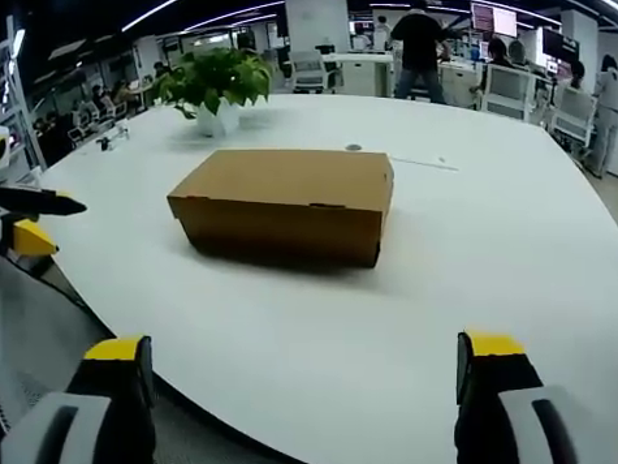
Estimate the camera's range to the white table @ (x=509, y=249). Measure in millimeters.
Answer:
338 mm
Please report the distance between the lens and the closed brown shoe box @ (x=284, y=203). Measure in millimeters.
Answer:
313 mm
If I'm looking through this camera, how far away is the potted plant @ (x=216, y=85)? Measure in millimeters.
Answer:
680 mm
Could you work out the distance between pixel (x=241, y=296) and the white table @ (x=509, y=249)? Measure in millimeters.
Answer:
394 mm
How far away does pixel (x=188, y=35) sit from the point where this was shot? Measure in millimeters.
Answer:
4838 mm
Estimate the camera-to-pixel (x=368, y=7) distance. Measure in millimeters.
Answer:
4485 mm
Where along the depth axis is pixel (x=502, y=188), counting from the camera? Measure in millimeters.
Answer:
462 mm
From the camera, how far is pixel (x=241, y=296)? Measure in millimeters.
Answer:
331 mm
